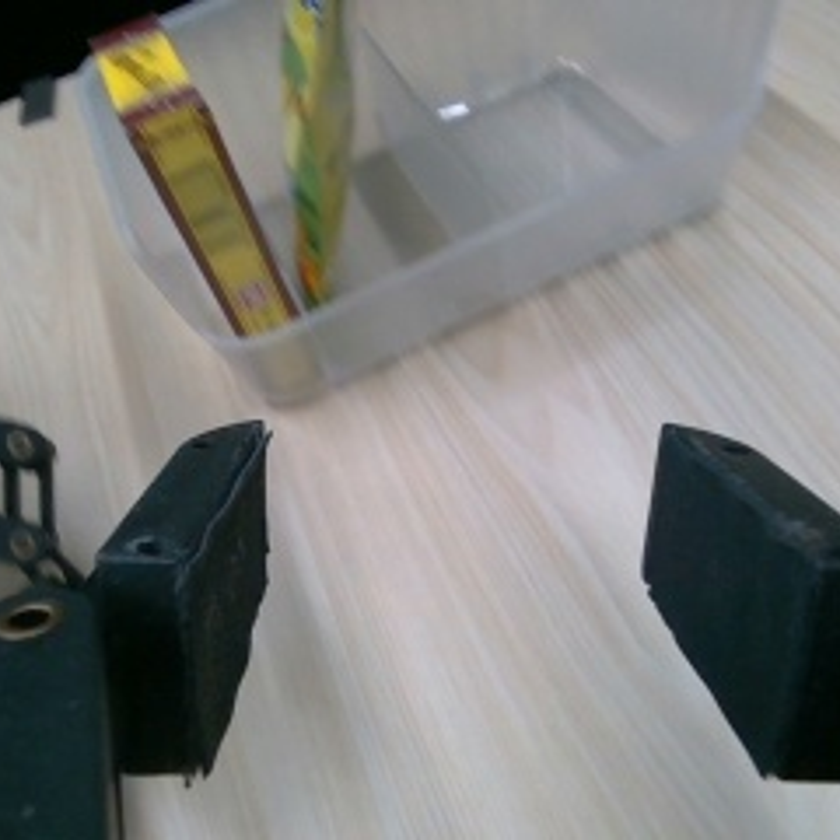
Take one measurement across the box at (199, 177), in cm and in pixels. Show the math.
Actual size ≈ 2.1 cm
Endpoints: (163, 196), (228, 162)
Apparent size = √((228 − 163)² + (196 − 162)²) = 73 px
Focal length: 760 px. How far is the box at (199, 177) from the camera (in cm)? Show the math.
Depth = focal length × actual size / apparent size = 760 × 2.1 / 73 = 21.9 cm
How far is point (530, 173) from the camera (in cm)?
34.9
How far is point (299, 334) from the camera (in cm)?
25.7
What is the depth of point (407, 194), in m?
0.36
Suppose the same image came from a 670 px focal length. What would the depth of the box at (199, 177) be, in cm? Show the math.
Depth = focal length × actual size / apparent size = 670 × 2.1 / 73 = 19.3 cm
